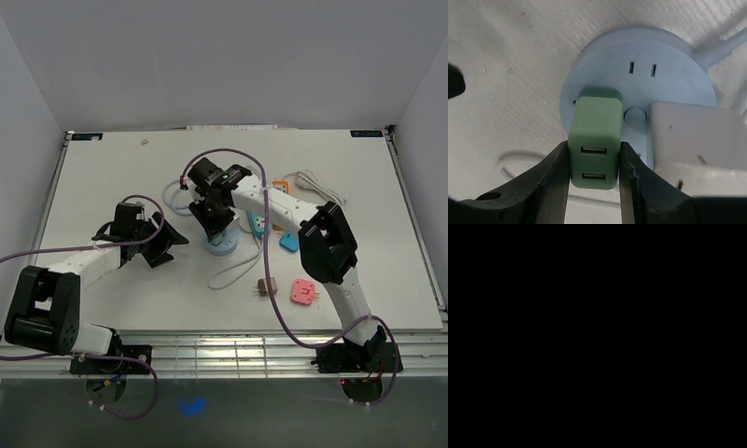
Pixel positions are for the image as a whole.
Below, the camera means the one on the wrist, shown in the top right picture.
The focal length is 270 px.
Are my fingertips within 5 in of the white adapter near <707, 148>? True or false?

True

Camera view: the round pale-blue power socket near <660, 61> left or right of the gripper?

Right

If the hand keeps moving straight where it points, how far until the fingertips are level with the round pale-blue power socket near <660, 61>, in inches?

1.5 in

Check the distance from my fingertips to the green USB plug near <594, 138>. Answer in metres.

0.022 m

